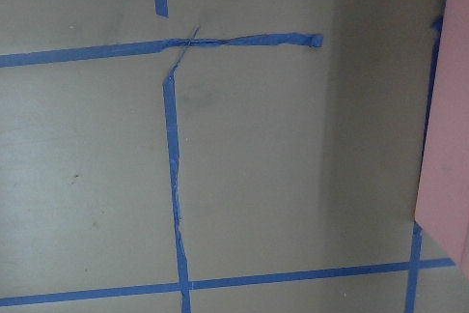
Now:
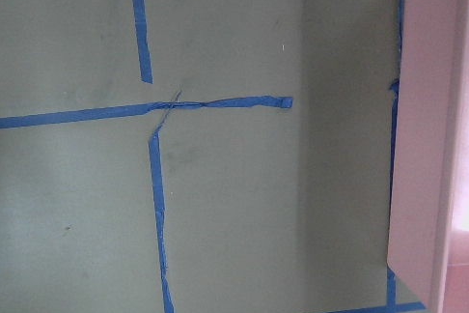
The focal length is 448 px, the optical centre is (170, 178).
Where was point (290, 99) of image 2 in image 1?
[321, 36]
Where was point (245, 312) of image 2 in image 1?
[261, 265]
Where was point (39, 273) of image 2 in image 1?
[46, 222]
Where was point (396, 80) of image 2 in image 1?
[439, 17]
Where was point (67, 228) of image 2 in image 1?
[75, 176]
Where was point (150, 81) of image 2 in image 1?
[165, 15]
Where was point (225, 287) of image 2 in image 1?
[241, 239]
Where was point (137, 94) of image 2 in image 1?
[151, 29]
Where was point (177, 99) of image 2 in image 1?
[194, 36]
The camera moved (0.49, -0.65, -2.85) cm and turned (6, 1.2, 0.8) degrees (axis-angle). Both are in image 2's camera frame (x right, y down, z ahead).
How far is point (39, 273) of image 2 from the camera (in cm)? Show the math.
Match in image 1: (46, 222)
Lens distortion: small
Corrected for the turn = (46, 222) rotated by (-6, -1.2, -0.8) degrees = (35, 272)
Parallax in x = 35 - 39 = -4 px, too small to triangulate
Depth by eye ≈ 45.1 cm
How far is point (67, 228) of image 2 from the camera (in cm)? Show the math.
Match in image 1: (75, 176)
Lens distortion: small
Corrected for the turn = (75, 176) rotated by (-6, -1.2, -0.8) degrees = (65, 225)
Parallax in y = 225 - 228 = -3 px, too small to triangulate
Depth by eye ≈ 44.3 cm
